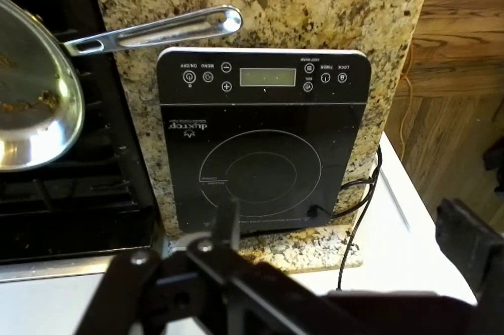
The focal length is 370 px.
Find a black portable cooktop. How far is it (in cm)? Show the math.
Location: (263, 106)
Edges: (166, 139), (354, 142)
Size in the image = √((354 − 166)² + (142 − 139)²) = 188 px
Real size ≈ 28.6 cm
Distance from the camera = focal length × real size ÷ size in the image = 370 × 28.6 ÷ 188 = 56.3 cm
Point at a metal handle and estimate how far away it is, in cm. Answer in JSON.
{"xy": [201, 24], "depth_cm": 36.6}
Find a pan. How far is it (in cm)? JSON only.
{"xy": [15, 97], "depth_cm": 48.4}
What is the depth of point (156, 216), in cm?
73.9
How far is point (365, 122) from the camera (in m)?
0.639
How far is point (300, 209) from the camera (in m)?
0.696
